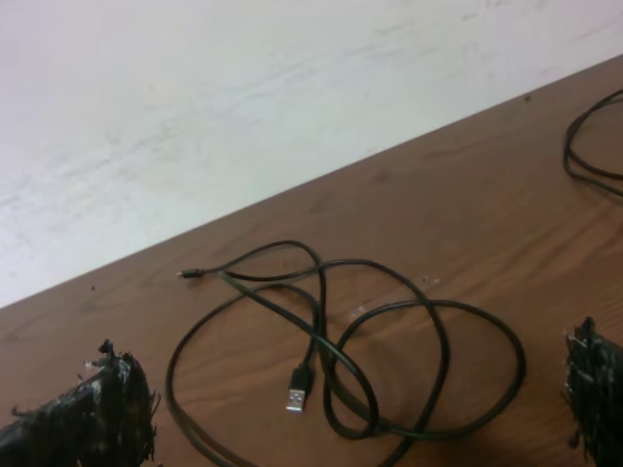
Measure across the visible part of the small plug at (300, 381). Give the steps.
True size ≈ 3.5 cm
Opposite edges: (294, 410), (305, 364)
Apparent size = √((305 - 294)² + (410 - 364)²) = 47 px
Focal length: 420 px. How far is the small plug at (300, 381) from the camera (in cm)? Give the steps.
Depth = focal length × true size / apparent size = 420 × 3.5 / 47 = 31.3 cm
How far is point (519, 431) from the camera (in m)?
0.236
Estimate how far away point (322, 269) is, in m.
0.432
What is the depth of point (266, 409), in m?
0.310
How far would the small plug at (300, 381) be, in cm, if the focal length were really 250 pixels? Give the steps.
Depth = focal length × true size / apparent size = 250 × 3.5 / 47 = 18.6 cm
